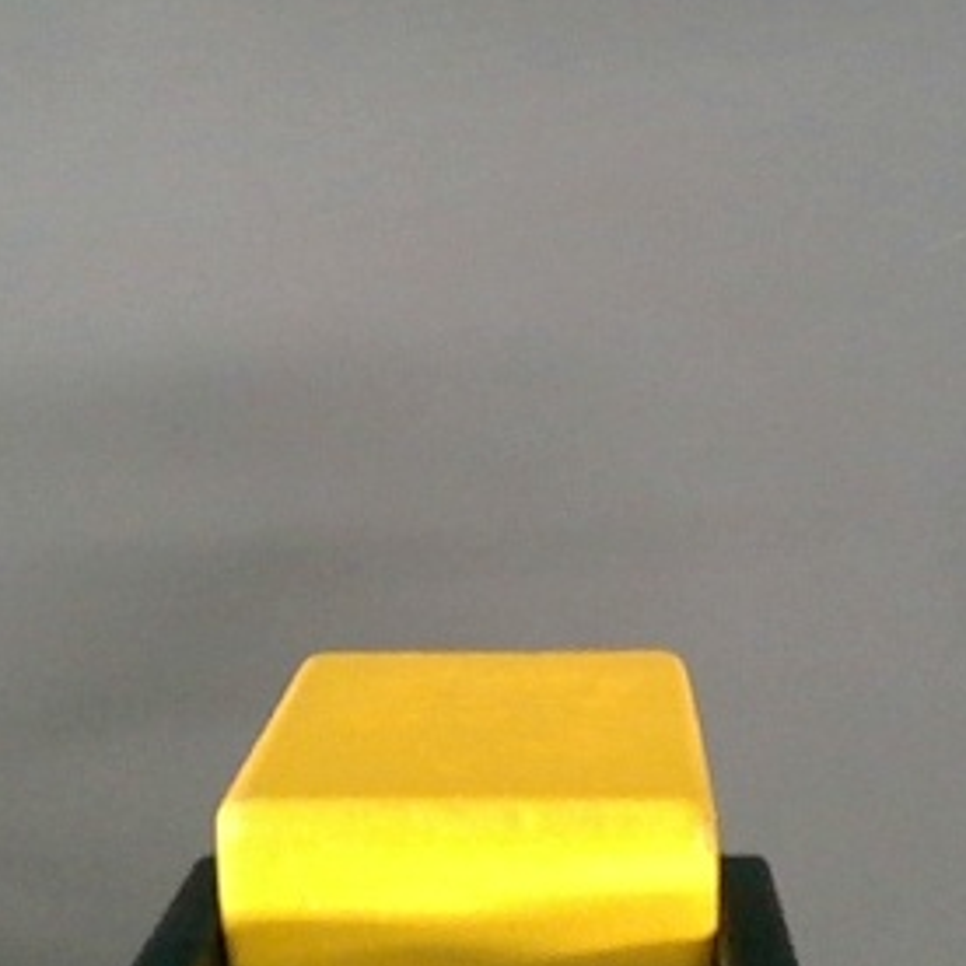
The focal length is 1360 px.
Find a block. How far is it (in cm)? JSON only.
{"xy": [467, 838], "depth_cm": 13.2}
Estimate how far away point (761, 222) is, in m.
0.397
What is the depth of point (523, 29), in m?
0.388
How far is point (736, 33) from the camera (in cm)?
38.2
